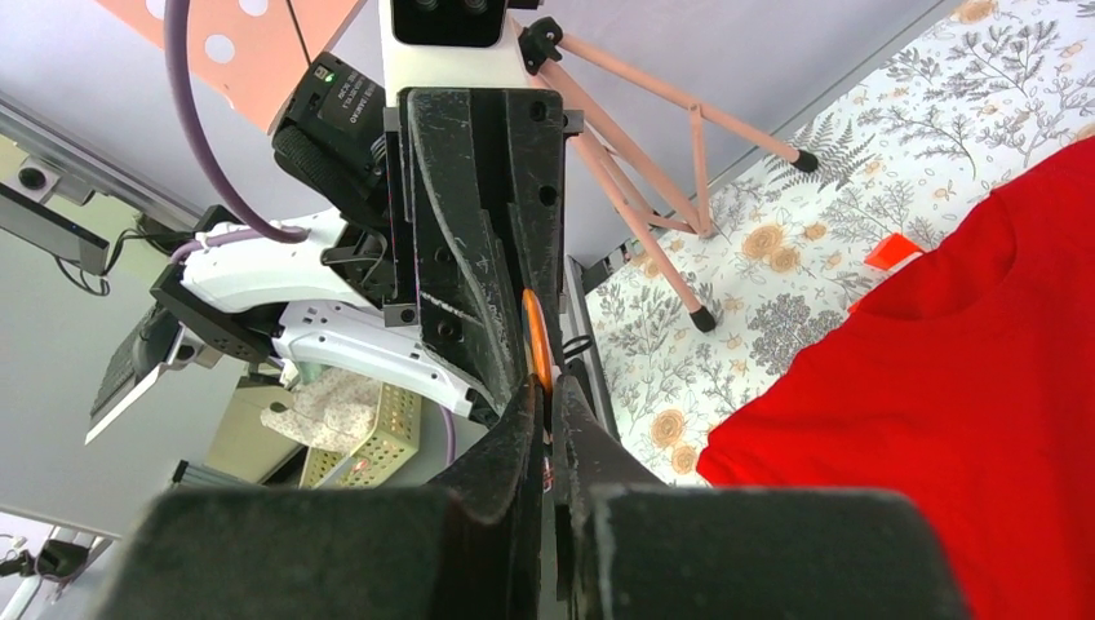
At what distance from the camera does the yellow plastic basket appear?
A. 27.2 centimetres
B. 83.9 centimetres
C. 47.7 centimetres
B

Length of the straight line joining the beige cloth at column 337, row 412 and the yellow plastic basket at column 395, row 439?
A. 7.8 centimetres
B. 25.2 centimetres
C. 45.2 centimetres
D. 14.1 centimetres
D

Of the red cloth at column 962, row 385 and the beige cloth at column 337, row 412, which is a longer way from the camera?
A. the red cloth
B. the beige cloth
B

